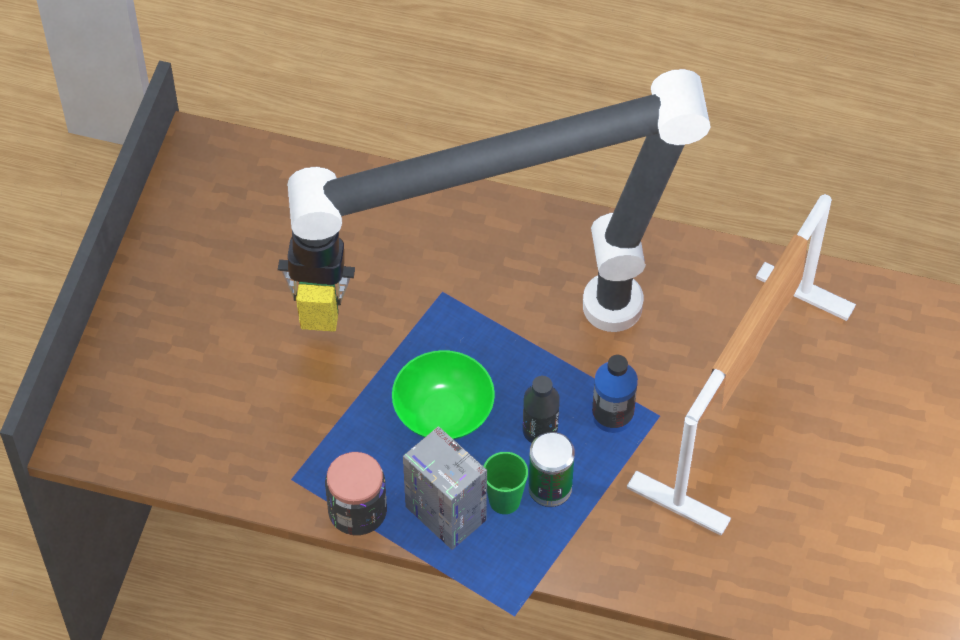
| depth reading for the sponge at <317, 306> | 12 feet. |
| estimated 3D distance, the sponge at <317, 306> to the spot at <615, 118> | 2 feet. |
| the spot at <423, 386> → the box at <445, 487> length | 1 foot. |
